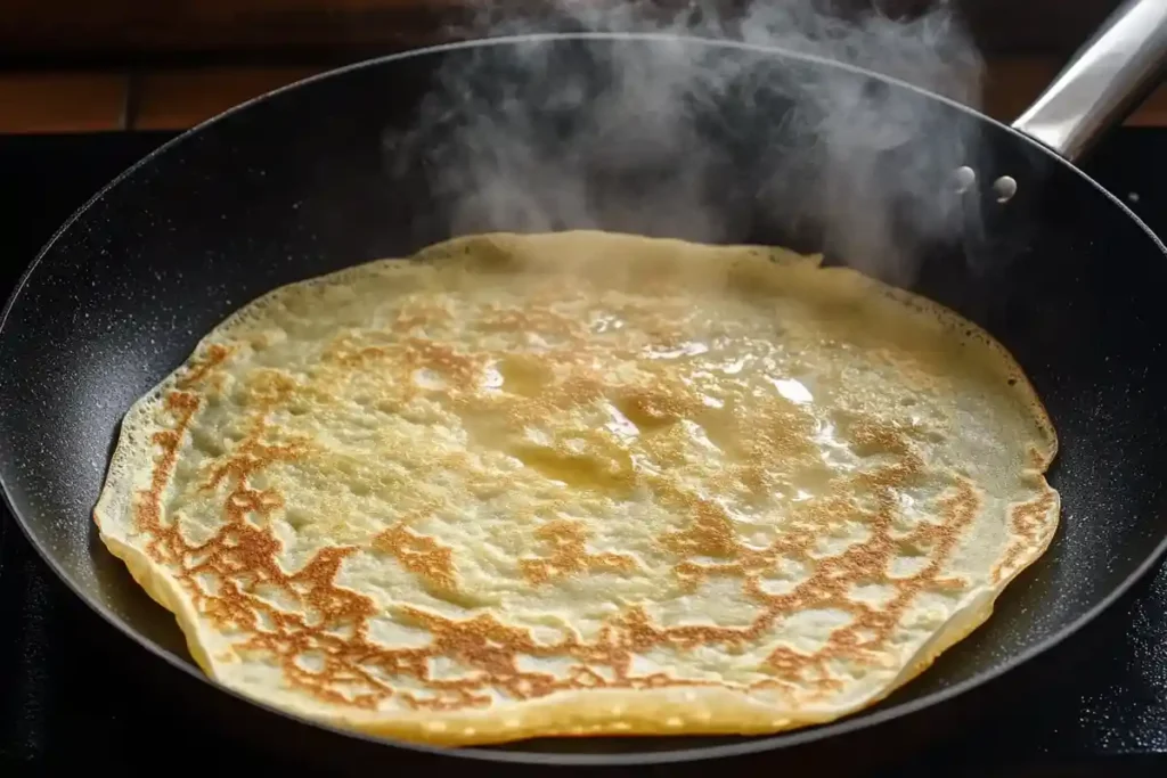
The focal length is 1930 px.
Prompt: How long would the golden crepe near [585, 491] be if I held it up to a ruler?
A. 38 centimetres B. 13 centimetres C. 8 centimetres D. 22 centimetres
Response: D

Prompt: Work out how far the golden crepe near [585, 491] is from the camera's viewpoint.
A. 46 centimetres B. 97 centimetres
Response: A

